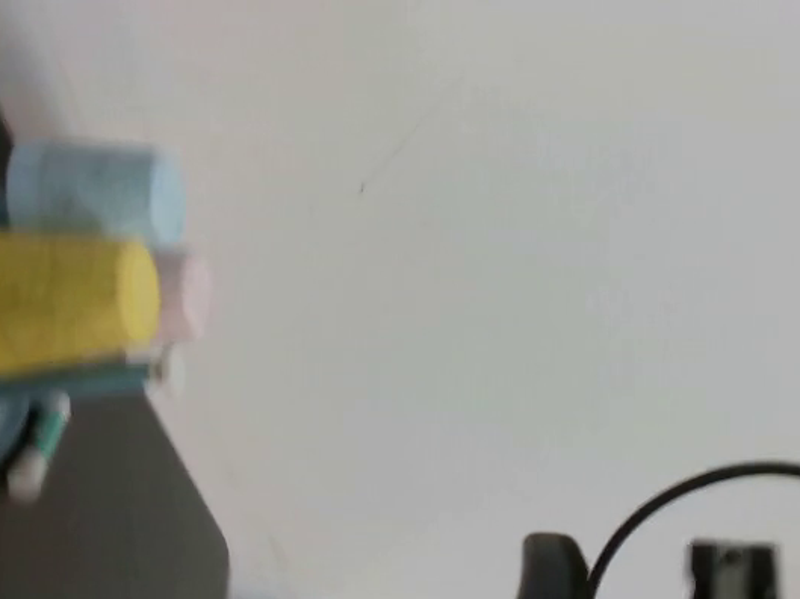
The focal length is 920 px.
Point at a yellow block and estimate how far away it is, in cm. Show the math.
Position in the image: (65, 298)
Edges: (70, 236), (70, 362)
Size in the image = 362 - 236 = 126 px
Real size: about 7.4 cm
Depth = focal length * real size / size in the image = 920 * 7.4 / 126 = 54.0 cm
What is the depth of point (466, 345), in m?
0.875
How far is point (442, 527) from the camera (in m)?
1.105
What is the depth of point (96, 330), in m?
0.533
